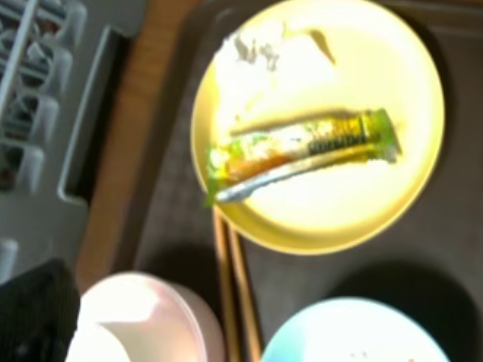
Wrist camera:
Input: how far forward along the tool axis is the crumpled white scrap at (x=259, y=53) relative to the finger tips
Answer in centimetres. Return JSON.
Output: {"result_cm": 27.6}
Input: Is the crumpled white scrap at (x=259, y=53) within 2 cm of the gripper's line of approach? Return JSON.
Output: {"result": false}
